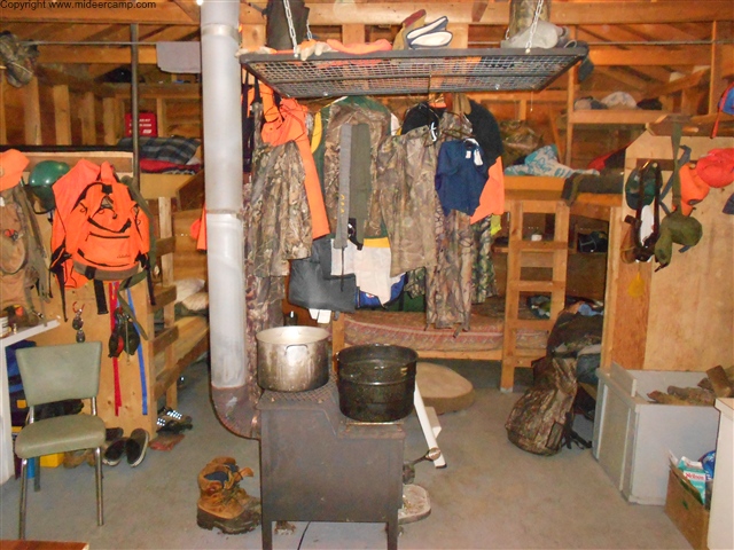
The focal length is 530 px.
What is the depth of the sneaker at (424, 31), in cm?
219.9
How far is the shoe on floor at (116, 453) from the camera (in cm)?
342.4
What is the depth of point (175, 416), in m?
3.97
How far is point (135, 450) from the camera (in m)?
3.46
